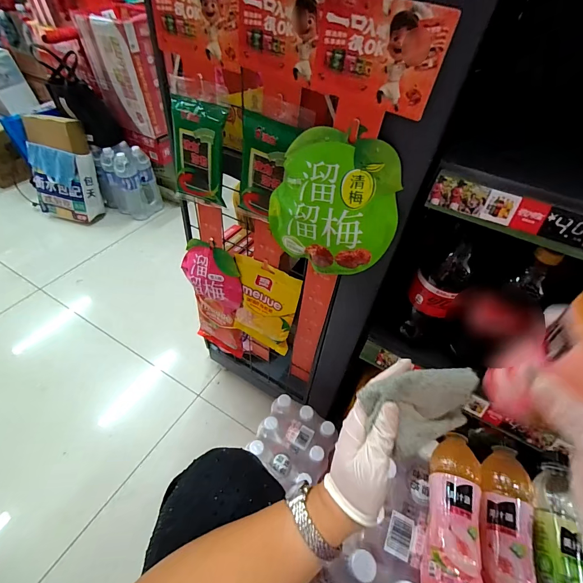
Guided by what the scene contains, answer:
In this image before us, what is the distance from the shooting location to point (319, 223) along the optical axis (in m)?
0.392

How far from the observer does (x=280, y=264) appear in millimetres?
562

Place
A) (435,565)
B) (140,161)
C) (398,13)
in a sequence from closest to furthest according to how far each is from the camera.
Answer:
(398,13) < (435,565) < (140,161)

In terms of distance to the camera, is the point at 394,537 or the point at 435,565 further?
the point at 394,537

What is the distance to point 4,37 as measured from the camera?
1539 millimetres

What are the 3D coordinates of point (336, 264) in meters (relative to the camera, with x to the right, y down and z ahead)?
(0.059, -0.036, 0.427)

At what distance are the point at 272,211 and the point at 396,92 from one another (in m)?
0.196

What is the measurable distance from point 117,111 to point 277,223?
4.352 ft

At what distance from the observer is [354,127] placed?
34.0cm

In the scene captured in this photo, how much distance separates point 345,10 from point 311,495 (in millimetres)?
448

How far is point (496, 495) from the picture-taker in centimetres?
41.9

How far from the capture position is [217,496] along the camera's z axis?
1.153 ft

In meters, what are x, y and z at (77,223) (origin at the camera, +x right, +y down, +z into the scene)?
(-0.990, -0.312, 1.477)

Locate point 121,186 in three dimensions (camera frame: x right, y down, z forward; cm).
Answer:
(-74.2, -45.8, 140.0)

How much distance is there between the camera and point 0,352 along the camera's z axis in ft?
3.887

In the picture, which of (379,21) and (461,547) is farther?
(461,547)

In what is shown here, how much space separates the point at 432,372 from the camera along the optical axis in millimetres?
310

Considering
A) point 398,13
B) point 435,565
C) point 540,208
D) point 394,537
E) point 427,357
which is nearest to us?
point 398,13

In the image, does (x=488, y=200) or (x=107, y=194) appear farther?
(x=107, y=194)

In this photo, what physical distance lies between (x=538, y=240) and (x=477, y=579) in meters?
0.374

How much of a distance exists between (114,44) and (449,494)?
62.14 inches

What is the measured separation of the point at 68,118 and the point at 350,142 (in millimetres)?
1464

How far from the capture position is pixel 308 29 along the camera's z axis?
12.46 inches
